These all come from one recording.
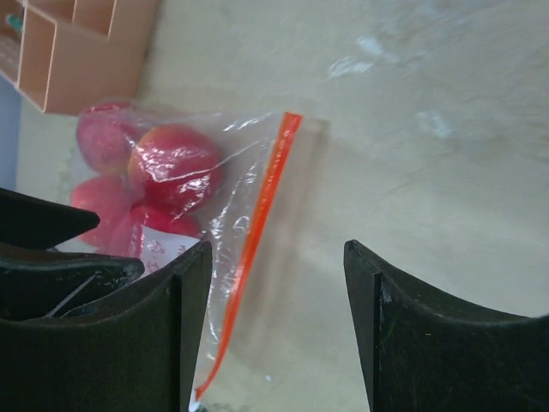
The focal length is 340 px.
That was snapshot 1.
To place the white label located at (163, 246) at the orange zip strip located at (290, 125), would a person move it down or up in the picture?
up

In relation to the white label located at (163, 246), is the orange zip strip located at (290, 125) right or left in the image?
right

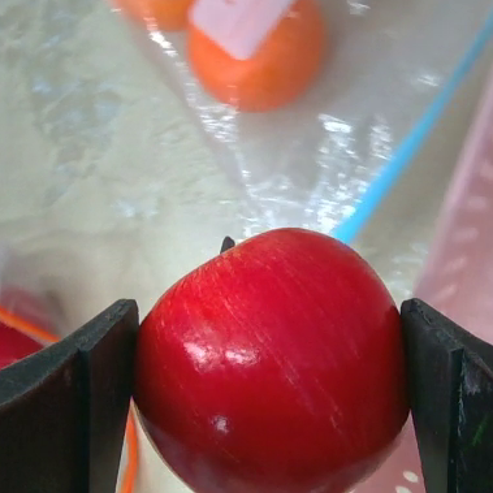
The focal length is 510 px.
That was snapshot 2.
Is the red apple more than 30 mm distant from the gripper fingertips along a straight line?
yes

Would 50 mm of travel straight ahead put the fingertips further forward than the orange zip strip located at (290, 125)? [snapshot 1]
no

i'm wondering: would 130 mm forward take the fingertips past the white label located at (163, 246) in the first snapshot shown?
yes

